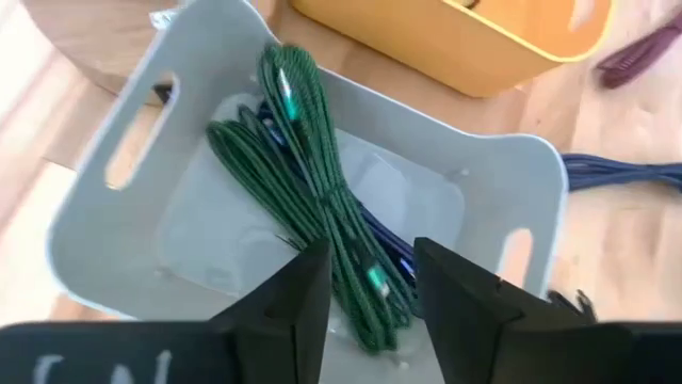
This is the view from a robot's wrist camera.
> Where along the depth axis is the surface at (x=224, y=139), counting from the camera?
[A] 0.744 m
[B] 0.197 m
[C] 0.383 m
B
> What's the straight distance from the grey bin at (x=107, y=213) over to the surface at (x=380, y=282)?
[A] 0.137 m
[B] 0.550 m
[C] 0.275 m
A
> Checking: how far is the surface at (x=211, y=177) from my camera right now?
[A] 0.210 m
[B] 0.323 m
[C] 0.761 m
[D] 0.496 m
A
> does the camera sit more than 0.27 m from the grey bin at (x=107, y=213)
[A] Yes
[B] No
B
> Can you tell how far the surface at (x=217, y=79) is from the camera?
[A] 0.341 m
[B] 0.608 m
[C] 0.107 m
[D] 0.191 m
D
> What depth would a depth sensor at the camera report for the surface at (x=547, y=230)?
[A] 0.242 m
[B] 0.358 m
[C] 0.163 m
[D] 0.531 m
C
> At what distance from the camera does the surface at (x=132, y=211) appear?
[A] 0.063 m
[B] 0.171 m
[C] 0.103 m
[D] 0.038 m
B
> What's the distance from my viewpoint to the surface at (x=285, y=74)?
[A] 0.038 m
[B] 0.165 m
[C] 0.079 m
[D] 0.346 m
B
